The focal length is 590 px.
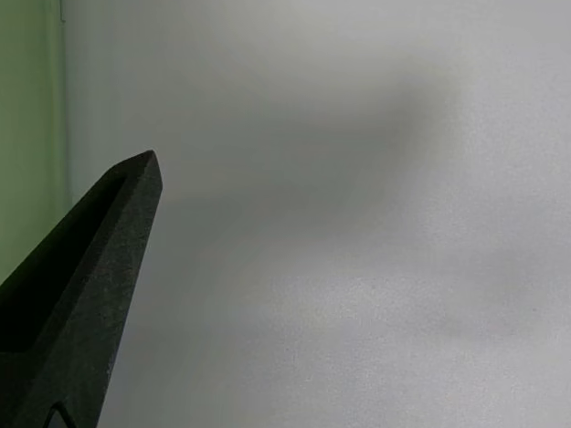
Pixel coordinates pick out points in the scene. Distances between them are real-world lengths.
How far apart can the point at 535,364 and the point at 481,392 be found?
0.022 metres

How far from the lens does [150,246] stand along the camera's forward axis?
0.698 feet

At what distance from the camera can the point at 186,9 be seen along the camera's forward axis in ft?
0.671

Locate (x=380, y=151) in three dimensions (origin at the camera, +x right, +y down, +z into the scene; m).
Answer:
(0.034, -0.022, 0.207)

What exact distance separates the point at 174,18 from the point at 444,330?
0.478ft

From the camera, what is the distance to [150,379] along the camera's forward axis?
0.710 feet

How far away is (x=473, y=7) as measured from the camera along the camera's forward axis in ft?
0.663

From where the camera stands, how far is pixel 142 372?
216mm

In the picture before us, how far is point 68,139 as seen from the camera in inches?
8.24

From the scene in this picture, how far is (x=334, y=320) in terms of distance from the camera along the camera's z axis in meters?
0.213

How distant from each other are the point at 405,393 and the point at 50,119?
0.518 ft

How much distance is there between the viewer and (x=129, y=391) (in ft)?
0.712

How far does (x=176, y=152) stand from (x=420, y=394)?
0.404ft

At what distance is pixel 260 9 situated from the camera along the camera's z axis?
20.4cm

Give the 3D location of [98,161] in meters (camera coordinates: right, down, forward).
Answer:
(-0.064, -0.018, 0.210)

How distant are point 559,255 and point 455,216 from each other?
0.135 feet

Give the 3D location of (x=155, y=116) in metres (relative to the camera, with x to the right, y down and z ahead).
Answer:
(-0.044, -0.034, 0.208)

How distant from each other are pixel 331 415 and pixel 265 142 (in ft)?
0.332
